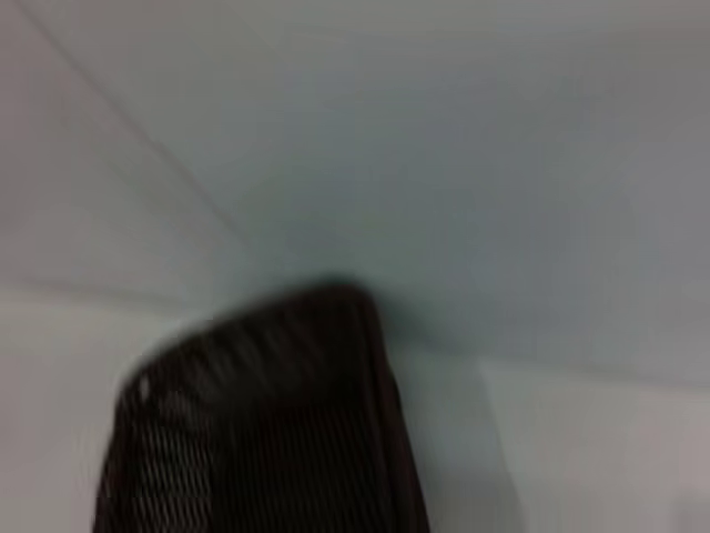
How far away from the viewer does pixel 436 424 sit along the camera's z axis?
496 millimetres

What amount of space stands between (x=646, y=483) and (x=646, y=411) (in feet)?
0.15

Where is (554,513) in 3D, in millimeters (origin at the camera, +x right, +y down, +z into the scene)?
(121, 155, 429)

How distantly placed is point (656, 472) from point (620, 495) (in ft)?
0.09

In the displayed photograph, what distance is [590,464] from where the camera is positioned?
1.434 ft

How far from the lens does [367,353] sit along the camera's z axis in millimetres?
432

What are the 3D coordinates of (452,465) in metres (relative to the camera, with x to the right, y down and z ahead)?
(0.063, 0.139, 0.473)

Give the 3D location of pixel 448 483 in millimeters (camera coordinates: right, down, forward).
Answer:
(60, 149, 468)

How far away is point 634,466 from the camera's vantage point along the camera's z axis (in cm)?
42.6

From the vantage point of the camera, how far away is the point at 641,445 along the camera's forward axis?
431mm

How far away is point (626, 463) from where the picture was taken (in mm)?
429

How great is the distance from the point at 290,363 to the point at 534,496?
19.5 centimetres

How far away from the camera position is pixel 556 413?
0.47 meters

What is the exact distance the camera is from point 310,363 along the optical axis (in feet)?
1.66

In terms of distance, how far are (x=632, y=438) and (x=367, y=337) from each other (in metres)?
0.18

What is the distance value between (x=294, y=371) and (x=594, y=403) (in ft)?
0.71

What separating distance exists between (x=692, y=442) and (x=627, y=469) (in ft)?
0.14

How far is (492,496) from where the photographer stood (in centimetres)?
45.0
